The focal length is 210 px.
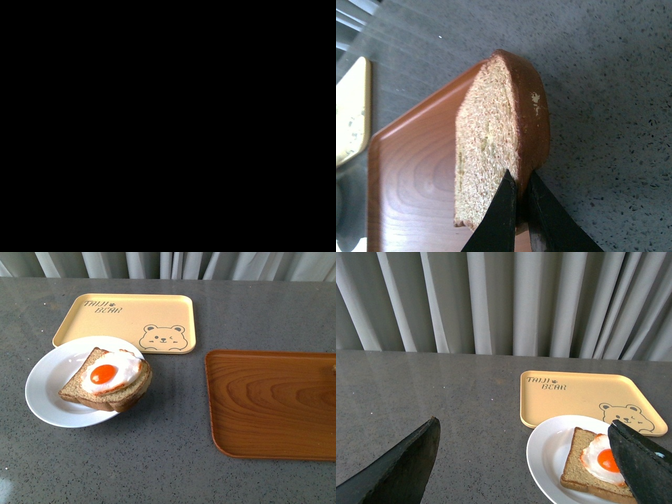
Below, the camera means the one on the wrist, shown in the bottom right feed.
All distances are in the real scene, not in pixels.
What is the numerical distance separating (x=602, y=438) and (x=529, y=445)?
4.70 inches

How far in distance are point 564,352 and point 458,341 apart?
35.8cm

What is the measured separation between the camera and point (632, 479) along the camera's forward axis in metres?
0.08

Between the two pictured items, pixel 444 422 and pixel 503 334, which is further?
pixel 503 334

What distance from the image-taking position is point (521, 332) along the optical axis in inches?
26.12

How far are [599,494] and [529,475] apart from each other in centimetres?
10.7

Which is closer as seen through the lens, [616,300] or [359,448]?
[359,448]

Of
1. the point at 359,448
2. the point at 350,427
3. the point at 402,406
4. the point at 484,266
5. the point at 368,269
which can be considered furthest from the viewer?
the point at 368,269

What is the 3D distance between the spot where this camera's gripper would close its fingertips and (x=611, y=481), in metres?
0.28

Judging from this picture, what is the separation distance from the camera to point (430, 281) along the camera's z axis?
56.6 cm

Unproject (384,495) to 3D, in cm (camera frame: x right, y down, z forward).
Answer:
(-3.5, 3.4, 6.1)

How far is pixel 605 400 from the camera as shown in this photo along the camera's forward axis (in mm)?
512

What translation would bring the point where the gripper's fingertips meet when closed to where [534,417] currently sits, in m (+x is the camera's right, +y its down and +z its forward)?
(0.059, 0.058, 0.357)

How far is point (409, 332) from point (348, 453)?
415 mm

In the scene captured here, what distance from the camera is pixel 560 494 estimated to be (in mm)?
298

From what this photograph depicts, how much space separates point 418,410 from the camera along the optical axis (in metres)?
0.48

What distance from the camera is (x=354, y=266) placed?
600 mm

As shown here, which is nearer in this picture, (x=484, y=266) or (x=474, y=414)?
(x=474, y=414)

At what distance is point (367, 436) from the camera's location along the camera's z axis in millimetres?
413

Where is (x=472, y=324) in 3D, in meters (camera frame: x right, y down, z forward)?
(-0.105, -0.188, 0.701)

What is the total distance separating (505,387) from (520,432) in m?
0.17

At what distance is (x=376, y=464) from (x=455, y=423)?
0.39m

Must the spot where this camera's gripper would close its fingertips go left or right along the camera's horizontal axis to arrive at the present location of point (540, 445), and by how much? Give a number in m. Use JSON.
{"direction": "right", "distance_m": 0.056}

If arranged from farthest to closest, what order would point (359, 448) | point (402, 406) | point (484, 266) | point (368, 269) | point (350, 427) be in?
point (368, 269), point (484, 266), point (402, 406), point (350, 427), point (359, 448)

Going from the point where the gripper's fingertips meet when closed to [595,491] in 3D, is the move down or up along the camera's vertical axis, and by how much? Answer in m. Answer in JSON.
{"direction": "down", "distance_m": 0.140}

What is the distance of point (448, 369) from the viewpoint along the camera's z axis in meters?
0.65

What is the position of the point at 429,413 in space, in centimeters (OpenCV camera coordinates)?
(-16.6, 7.3, 47.0)
